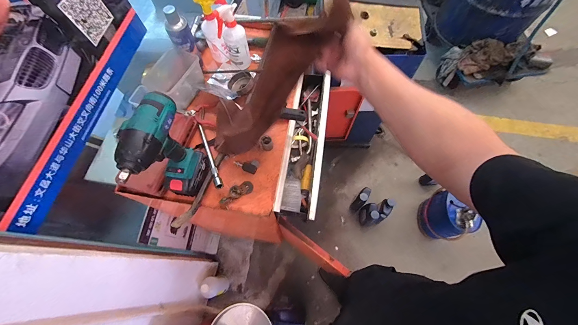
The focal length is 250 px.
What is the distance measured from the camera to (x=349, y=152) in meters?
1.666

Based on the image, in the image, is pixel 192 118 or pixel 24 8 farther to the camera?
pixel 192 118

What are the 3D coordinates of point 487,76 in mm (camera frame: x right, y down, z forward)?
(1292, -557, 1594)

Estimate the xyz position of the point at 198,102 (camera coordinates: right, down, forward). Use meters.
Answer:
(-0.291, -0.193, 0.788)

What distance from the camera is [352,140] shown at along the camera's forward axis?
1.630 m

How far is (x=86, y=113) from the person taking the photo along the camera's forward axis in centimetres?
58.1

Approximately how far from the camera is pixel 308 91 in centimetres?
105.7

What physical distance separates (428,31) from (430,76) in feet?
1.367

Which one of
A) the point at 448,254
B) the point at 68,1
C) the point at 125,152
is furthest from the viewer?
the point at 448,254

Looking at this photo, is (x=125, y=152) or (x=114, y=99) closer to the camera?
(x=125, y=152)

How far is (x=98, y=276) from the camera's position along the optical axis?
60.5 cm

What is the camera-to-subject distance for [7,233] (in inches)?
17.90

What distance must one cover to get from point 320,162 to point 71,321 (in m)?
0.766

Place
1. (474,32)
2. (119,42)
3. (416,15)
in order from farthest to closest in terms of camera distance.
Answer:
(474,32) → (416,15) → (119,42)

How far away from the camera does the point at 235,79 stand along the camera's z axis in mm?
804

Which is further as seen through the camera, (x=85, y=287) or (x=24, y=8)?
(x=85, y=287)

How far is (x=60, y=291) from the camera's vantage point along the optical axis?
1.667 ft

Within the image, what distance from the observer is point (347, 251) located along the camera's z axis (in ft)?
4.807

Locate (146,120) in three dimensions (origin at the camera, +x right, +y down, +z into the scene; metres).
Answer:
(-0.258, -0.077, 0.444)

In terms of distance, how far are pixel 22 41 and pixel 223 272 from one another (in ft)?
4.339

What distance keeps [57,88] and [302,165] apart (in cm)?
67.7

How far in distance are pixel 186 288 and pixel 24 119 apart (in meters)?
0.916

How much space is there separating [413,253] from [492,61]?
4.363 ft
